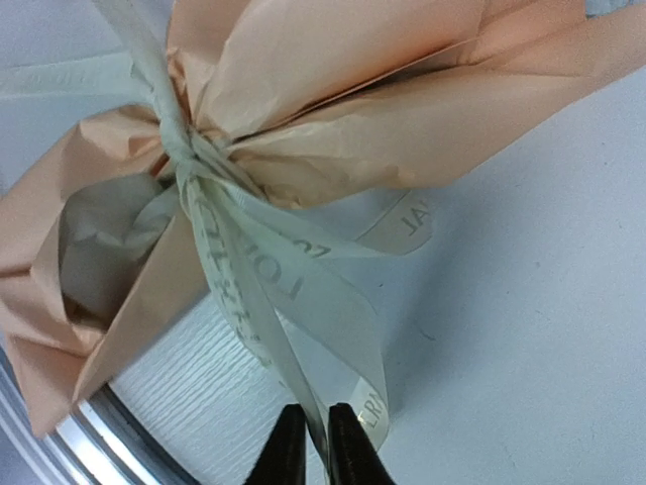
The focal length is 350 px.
Seen from the camera, the spot at pixel (256, 392) lies at a depth of 15.9 cm.
Seen from the camera, the spot at pixel (174, 441) lies at a depth of 15.8 cm.
Seen from the camera, the spot at pixel (538, 229) lies at a depth of 16.3 cm.
Seen from the camera, the spot at pixel (241, 469) lies at a depth of 15.7 cm.
Seen from the camera, the spot at pixel (561, 461) lies at a depth of 15.6 cm.
Seen from the camera, the spot at pixel (63, 27) lies at a depth of 16.8 cm.
